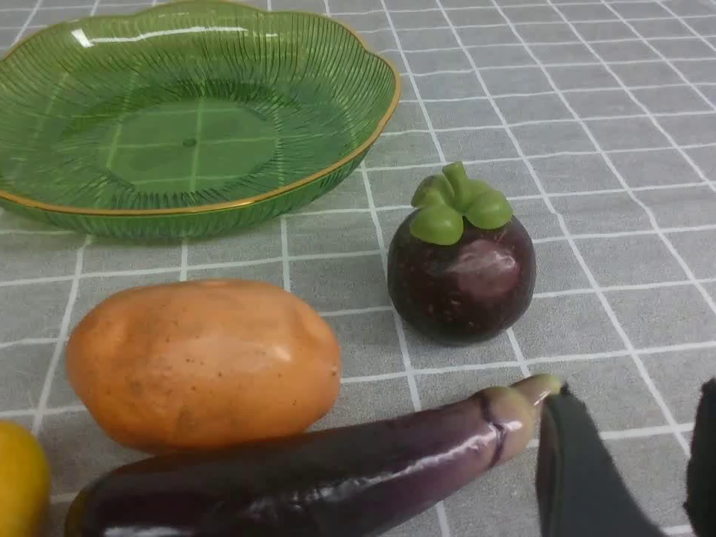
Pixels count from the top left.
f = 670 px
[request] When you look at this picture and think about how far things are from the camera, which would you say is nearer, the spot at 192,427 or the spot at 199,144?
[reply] spot at 192,427
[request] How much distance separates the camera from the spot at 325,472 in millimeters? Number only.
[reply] 186
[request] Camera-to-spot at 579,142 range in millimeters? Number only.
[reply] 411
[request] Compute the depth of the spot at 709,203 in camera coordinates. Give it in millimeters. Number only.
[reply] 363
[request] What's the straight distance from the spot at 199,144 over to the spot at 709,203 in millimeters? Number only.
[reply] 291
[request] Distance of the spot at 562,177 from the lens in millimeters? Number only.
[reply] 383
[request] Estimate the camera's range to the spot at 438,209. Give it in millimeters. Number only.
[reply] 252
